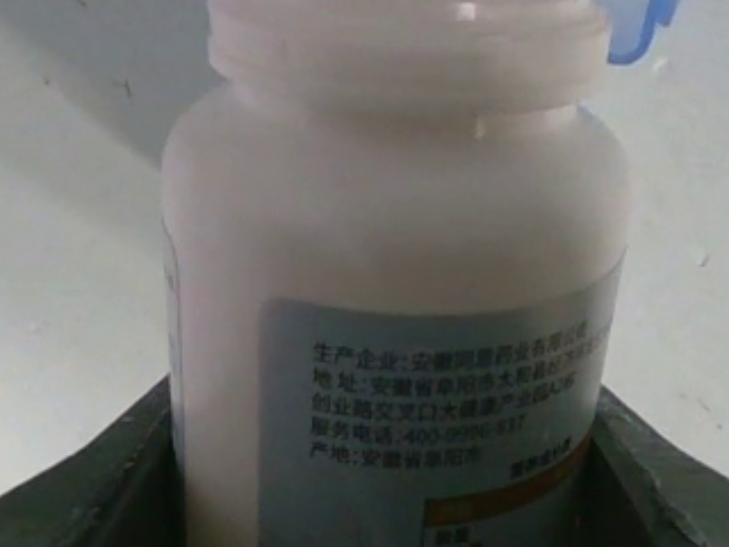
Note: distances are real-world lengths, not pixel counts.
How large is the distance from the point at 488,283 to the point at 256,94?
0.027 m

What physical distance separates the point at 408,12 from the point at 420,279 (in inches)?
0.89

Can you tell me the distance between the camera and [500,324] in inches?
3.49

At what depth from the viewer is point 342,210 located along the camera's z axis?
86 millimetres

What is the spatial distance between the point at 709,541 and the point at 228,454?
47 mm

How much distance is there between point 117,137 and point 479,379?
0.132 metres

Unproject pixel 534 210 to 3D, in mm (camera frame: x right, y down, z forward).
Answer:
(15, -6, 87)

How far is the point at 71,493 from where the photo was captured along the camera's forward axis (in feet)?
0.316

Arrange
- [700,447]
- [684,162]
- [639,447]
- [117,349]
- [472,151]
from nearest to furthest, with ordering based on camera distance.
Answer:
[472,151] → [639,447] → [684,162] → [700,447] → [117,349]

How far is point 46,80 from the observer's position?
200 mm

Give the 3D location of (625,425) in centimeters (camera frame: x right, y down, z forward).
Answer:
(3.1, 1.8, 11.7)

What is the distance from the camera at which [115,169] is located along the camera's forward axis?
20.6 cm

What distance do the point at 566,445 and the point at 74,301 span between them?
0.163 m

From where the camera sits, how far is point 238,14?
8.8 centimetres

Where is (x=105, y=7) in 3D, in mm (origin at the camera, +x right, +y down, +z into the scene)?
(-48, -49, 184)

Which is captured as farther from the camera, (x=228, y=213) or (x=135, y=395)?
(x=135, y=395)

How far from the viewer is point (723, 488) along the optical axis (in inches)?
3.75

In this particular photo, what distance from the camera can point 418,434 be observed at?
92 millimetres

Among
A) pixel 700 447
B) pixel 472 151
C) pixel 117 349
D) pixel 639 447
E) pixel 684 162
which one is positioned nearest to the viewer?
pixel 472 151

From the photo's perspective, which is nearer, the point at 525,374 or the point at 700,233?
the point at 525,374

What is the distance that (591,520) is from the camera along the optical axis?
11.7 centimetres

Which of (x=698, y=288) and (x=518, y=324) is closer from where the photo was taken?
(x=518, y=324)

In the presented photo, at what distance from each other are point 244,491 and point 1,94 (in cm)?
13.9
